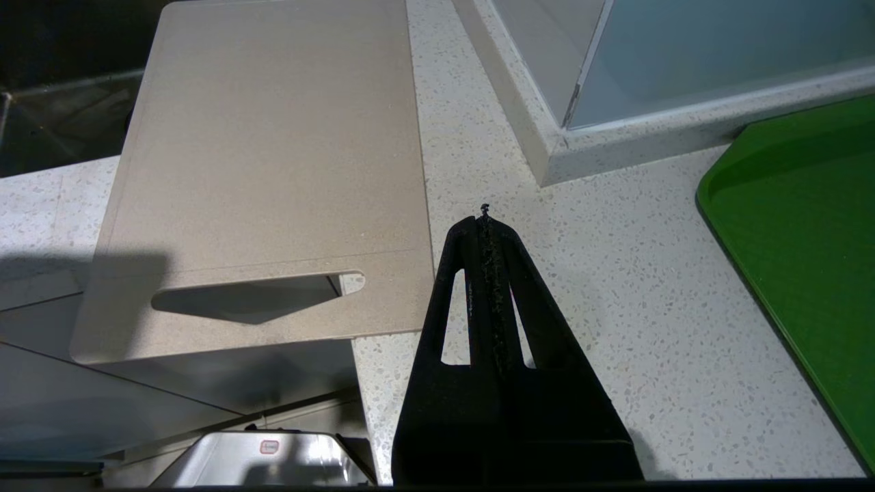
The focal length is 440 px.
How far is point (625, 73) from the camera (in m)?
0.291
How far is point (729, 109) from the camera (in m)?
0.344
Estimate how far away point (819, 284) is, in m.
0.309
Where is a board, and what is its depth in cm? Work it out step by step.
Pixel: (273, 157)
Opposite edges: (113, 185), (421, 154)
Span in pixels = √((421 - 113)² + (185 - 154)²) = 310 px
Real span ≈ 26.2 cm
Distance = focal length × real span / span in pixels = 440 × 26.2 / 310 = 37.2 cm
